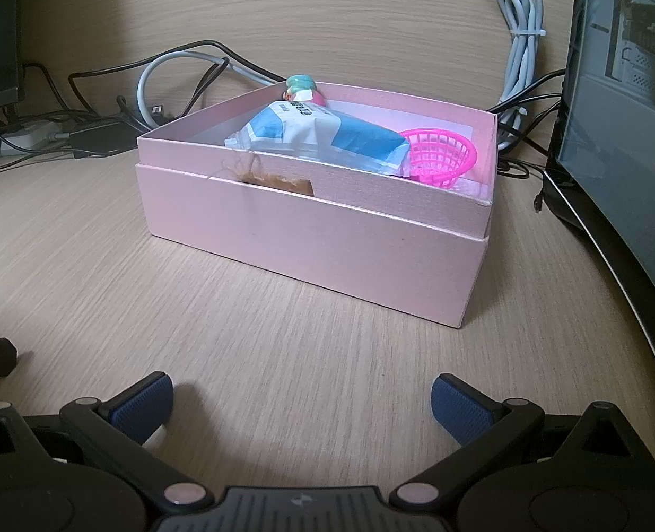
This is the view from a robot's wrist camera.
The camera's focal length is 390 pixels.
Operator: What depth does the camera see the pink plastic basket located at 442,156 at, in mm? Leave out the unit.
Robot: 286
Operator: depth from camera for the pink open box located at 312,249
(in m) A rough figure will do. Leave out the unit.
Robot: 0.19
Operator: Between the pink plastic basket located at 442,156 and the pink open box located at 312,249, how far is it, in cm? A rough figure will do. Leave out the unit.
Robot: 15
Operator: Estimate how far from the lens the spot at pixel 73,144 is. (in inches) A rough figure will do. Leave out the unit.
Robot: 14
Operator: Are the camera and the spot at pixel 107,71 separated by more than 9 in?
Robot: yes
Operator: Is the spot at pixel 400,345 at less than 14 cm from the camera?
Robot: no
